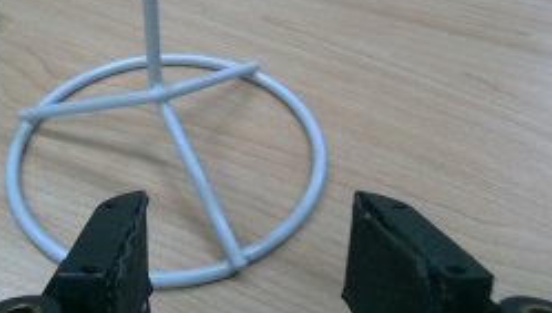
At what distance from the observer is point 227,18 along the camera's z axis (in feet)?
0.953

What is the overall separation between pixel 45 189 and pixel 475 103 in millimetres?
205

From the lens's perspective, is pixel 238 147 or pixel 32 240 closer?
pixel 32 240

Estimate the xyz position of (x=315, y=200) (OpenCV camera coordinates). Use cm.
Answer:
(1.5, 1.8, 19.5)

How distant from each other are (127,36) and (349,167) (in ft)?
0.482

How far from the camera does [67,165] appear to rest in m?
0.197

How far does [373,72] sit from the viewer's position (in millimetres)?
265

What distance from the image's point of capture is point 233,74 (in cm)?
22.9

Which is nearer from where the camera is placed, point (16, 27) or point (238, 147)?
point (238, 147)

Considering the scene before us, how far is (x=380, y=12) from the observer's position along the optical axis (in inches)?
12.17

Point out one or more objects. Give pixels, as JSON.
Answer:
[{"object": "ring", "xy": [315, 165]}]

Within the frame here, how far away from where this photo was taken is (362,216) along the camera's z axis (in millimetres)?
96

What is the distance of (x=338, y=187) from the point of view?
0.205 metres

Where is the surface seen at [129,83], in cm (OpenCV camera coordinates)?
(-7.4, -3.7, 23.9)

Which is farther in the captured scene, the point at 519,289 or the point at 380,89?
the point at 380,89

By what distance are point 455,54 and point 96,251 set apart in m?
0.253

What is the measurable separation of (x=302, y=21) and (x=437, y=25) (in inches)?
3.11

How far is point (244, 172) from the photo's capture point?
205 millimetres
